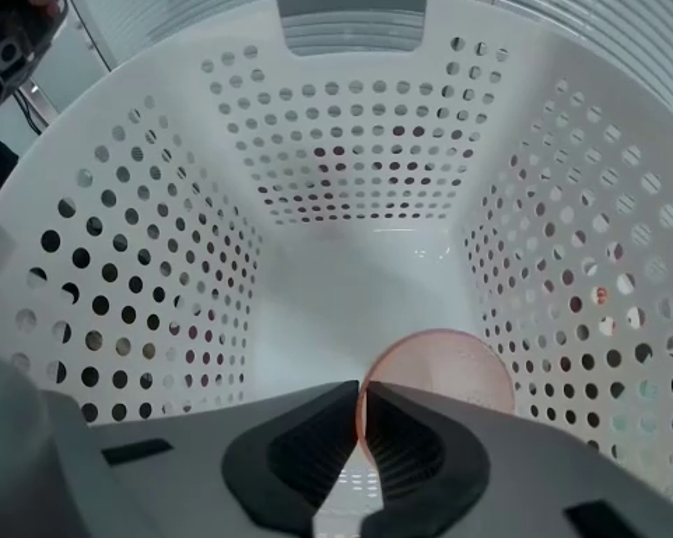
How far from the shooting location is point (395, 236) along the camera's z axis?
0.929ft

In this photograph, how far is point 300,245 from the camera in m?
0.299

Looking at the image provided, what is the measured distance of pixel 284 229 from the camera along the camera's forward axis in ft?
0.970

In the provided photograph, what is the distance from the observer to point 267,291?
28.2 centimetres

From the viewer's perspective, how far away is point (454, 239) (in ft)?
0.869

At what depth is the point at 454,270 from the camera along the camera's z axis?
0.255m
